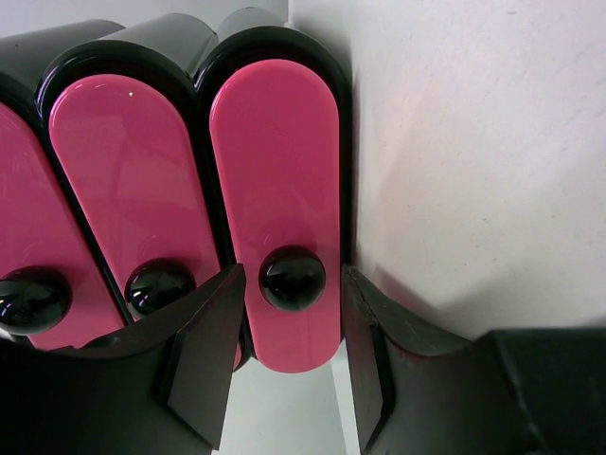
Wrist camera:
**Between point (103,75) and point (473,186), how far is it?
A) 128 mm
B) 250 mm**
A

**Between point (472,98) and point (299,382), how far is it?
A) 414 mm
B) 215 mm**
A

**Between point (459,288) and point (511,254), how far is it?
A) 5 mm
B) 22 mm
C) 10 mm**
B

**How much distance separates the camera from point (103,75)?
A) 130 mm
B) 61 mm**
A

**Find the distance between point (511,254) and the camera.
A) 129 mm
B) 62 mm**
B

